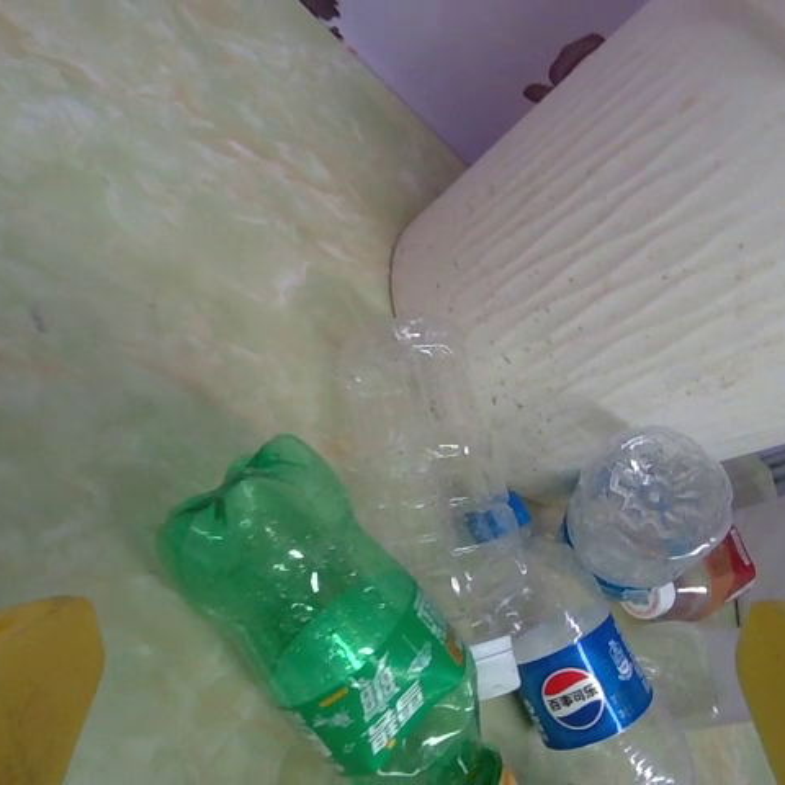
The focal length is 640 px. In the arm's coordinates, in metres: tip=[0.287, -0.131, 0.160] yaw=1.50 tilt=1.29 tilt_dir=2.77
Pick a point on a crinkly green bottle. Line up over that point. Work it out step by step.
Crinkly green bottle: at (329, 622)
Where the gripper would land: (47, 719)
Gap right in the picture ≈ 0.052 m
Gap up in the picture ≈ 0.028 m
Picture right, in the arm's axes = (cos(yaw), sin(yaw)) = (cos(1.50), sin(1.50)) = (0.071, 0.997)
Picture up, in the arm's axes = (-sin(yaw), cos(yaw)) = (-0.997, 0.071)
Move = gap right · picture right + gap up · picture up = 0.052 · (0.071, 0.997) + 0.028 · (-0.997, 0.071) = (-0.024, 0.054) m
New position = tip + move = (0.287, -0.131) + (-0.024, 0.054) = (0.263, -0.077) m
Length of the move = √((-0.024)² + 0.054²) = 0.059 m
Already lined up (within 0.02 m)? 0.059 ≥ 0.02, so no
